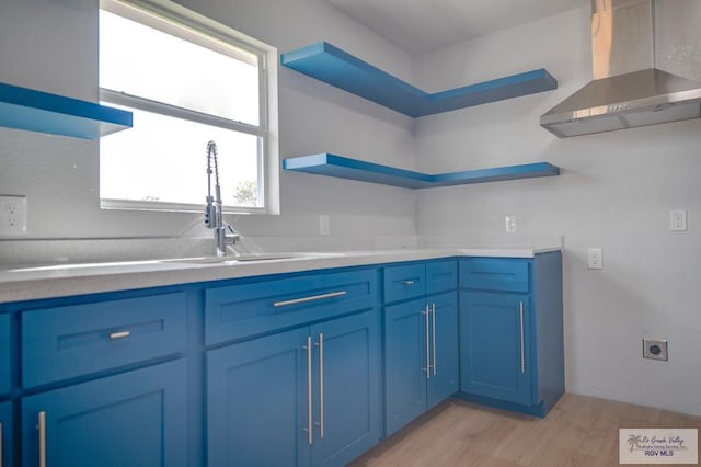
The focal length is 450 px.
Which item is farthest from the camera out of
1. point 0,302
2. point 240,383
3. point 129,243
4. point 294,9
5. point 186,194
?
point 294,9

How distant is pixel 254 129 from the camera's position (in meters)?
2.34

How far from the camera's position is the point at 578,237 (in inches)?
110

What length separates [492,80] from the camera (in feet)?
9.39

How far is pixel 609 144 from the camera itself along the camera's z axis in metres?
2.68

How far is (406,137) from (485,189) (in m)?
0.72

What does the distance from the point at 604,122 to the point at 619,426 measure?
5.30ft

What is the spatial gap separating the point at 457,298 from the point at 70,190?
1.99 meters

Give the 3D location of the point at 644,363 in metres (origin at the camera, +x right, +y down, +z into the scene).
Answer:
(1.69, 0.75, 2.57)

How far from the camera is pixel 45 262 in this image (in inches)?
57.9

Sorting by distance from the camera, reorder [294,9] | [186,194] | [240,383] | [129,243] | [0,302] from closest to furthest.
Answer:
[0,302]
[240,383]
[129,243]
[186,194]
[294,9]

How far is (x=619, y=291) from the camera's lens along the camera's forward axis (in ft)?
8.70

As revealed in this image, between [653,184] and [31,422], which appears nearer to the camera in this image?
[31,422]

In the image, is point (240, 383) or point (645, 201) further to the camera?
point (645, 201)

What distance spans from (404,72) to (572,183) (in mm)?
1468

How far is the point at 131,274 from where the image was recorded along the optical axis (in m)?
1.11

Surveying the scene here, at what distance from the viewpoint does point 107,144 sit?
176 cm

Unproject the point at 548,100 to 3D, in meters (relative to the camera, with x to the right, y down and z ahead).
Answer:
(1.28, -0.86, 2.90)

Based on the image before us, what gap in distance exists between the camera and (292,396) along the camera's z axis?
60.9 inches

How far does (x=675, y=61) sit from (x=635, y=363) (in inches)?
67.1

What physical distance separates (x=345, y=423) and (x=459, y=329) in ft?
3.53

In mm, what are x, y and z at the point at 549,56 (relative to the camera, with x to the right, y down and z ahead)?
(1286, -1144, 2889)
